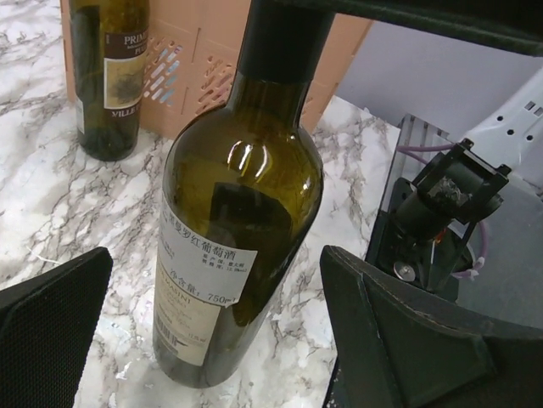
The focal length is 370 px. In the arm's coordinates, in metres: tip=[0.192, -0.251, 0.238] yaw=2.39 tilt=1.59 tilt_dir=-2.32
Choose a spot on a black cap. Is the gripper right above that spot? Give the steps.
Black cap: pixel (288, 29)
Going straight down, the gripper lands at: (201, 286)
Error right in the picture ≈ 0.003 m
Error up in the picture ≈ 0.029 m
Picture right, in the arm's axes = (cos(yaw), sin(yaw)) = (cos(2.39), sin(2.39)) = (-0.731, 0.683)
Picture up, in the arm's axes = (-sin(yaw), cos(yaw)) = (-0.683, -0.731)
Move = error right * picture right + error up * picture up = 0.003 * (-0.731, 0.683) + 0.029 * (-0.683, -0.731) = (-0.022, -0.019) m
New position = tip + move = (0.192, -0.251) + (-0.022, -0.019) = (0.170, -0.270) m
Distance to move = sqrt((-0.022)^2 + (-0.019)^2) = 0.029 m
Lined up (within 0.02 m)? 0.029 >= 0.02, so no
